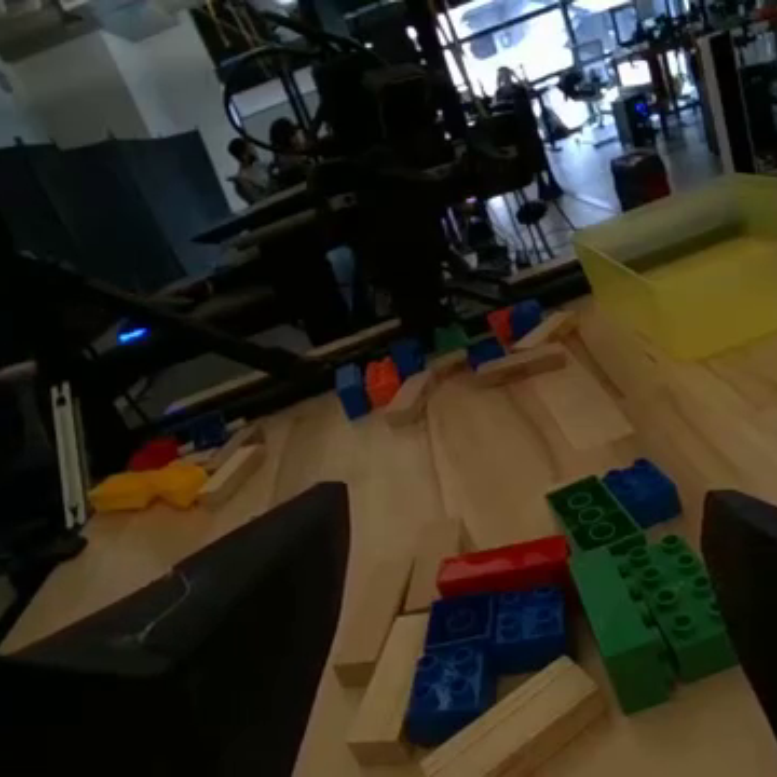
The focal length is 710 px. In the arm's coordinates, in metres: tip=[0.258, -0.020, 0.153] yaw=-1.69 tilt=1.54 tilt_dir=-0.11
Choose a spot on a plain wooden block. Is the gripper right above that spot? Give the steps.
Plain wooden block: pixel (363, 629)
Spot straight below the gripper: below the picture
Gap right in the picture ≈ -0.124 m
Gap up in the picture ≈ 0.186 m
Picture right, in the arm's axes = (cos(yaw), sin(yaw)) = (cos(-1.69), sin(-1.69)) = (-0.119, -0.993)
Picture up, in the arm's axes = (-sin(yaw), cos(yaw)) = (0.993, -0.119)
Move = gap right × picture right + gap up × picture up = -0.124 × (-0.119, -0.993) + 0.186 × (0.993, -0.119) = (0.199, 0.101) m
New position = tip + move = (0.258, -0.020) + (0.199, 0.101) = (0.457, 0.081) m
Distance to move = √(0.199² + 0.101²) = 0.223 m
Lined up (within 0.02 m)? 0.223 ≥ 0.02, so no
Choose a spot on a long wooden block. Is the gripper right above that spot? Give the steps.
Long wooden block: pixel (540, 715)
Spot straight below the gripper: below the picture
Gap right in the picture ≈ -0.039 m
Gap up in the picture ≈ 0.107 m
Picture right, in the arm's axes = (cos(yaw), sin(yaw)) = (cos(-1.69), sin(-1.69)) = (-0.119, -0.993)
Picture up, in the arm's axes = (-sin(yaw), cos(yaw)) = (0.993, -0.119)
Move = gap right × picture right + gap up × picture up = -0.039 × (-0.119, -0.993) + 0.107 × (0.993, -0.119) = (0.111, 0.026) m
New position = tip + move = (0.258, -0.020) + (0.111, 0.026) = (0.369, 0.006) m
Distance to move = √(0.111² + 0.026²) = 0.114 m
Lined up (within 0.02 m)? 0.114 ≥ 0.02, so no
